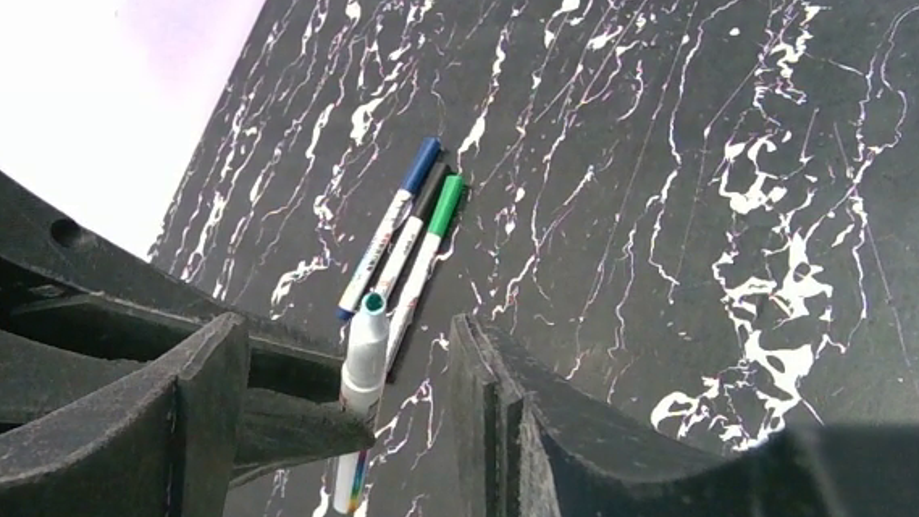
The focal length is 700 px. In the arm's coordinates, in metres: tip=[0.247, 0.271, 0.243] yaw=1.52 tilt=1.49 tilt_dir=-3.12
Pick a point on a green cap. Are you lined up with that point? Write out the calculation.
Green cap: at (444, 199)
Spot straight below the gripper: (719, 507)
Gap right in the picture ~ -0.113 m
Gap up in the picture ~ 0.212 m
Picture right, in the arm's axes = (cos(yaw), sin(yaw)) = (cos(1.52), sin(1.52)) = (0.051, 0.999)
Picture up, in the arm's axes = (-sin(yaw), cos(yaw)) = (-0.999, 0.051)
Move = gap right * picture right + gap up * picture up = -0.113 * (0.051, 0.999) + 0.212 * (-0.999, 0.051) = (-0.218, -0.102) m
New position = tip + move = (0.247, 0.271) + (-0.218, -0.102) = (0.029, 0.169) m
Length of the move = sqrt((-0.218)**2 + (-0.102)**2) = 0.241 m
Lined up (within 0.02 m)? 0.241 >= 0.02, so no
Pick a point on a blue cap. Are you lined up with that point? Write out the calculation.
Blue cap: at (420, 162)
Spot straight below the gripper: (719, 507)
Gap right in the picture ~ -0.130 m
Gap up in the picture ~ 0.252 m
Picture right, in the arm's axes = (cos(yaw), sin(yaw)) = (cos(1.52), sin(1.52)) = (0.051, 0.999)
Picture up, in the arm's axes = (-sin(yaw), cos(yaw)) = (-0.999, 0.051)
Move = gap right * picture right + gap up * picture up = -0.130 * (0.051, 0.999) + 0.252 * (-0.999, 0.051) = (-0.258, -0.117) m
New position = tip + move = (0.247, 0.271) + (-0.258, -0.117) = (-0.011, 0.154) m
Length of the move = sqrt((-0.258)**2 + (-0.117)**2) = 0.283 m
Lined up (within 0.02 m)? 0.283 >= 0.02, so no
